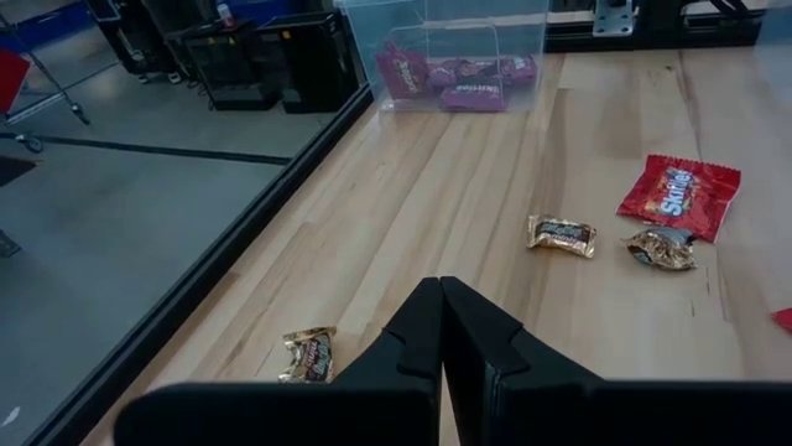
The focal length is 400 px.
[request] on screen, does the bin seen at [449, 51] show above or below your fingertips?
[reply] In the picture, the bin seen at [449, 51] is above the fingertips.
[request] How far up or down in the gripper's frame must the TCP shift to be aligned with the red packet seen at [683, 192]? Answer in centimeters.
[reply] In the gripper frame, the vertical correction needed to align with the red packet seen at [683, 192] is 2.9 centimetres down.
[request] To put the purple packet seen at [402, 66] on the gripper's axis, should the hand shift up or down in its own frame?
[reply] For pointing at the purple packet seen at [402, 66], the required vertical shift in gripper coordinates is up.
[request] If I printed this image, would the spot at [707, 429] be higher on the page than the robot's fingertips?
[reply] No.
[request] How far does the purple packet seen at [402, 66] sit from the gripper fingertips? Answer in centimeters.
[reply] The gap between the jaw tips and the purple packet seen at [402, 66] is about 44.5 centimetres.
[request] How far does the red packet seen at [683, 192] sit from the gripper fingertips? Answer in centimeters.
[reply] The gap between the jaw tips and the red packet seen at [683, 192] is about 31.2 centimetres.
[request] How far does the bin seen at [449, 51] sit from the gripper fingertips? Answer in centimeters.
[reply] The gap between the jaw tips and the bin seen at [449, 51] is about 42.2 centimetres.
